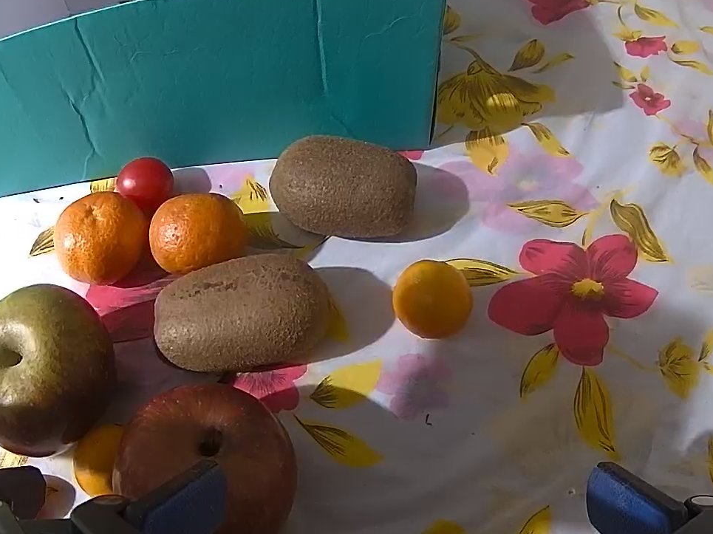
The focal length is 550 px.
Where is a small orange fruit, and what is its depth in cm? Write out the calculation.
Position in the image: (432, 295)
Edges: (392, 299), (471, 299)
Apparent size = 471 - 392 = 79 px
Real size ≈ 3.2 cm
Distance from the camera = focal length · real size / apparent size = 550 · 3.2 / 79 = 22.3 cm
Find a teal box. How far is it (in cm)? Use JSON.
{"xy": [239, 8], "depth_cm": 18.6}
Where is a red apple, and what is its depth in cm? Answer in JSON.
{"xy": [194, 422], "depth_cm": 17.0}
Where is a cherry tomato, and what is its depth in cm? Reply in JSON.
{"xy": [145, 182], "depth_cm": 24.0}
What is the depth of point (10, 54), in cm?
17.4
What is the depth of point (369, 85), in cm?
23.4
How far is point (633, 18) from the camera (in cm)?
35.0
